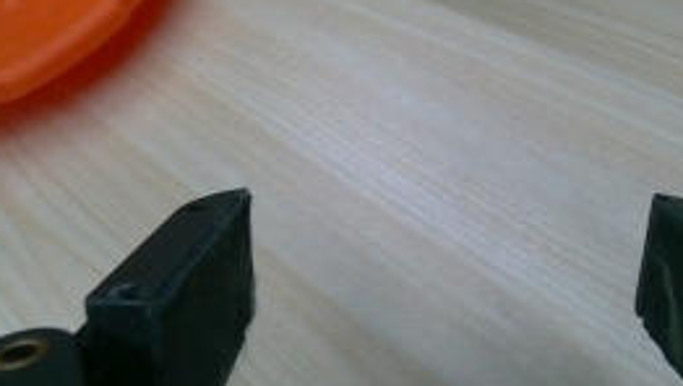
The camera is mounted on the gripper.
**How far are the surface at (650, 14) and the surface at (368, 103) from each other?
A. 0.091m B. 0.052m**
A

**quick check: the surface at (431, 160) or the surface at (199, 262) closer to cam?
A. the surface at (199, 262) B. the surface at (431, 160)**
A

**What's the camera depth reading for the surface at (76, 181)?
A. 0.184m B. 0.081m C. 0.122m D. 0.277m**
A

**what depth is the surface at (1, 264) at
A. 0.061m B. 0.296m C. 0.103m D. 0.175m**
D

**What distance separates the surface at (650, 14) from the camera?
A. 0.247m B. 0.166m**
B

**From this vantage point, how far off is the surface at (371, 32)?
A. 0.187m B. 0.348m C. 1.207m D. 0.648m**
A

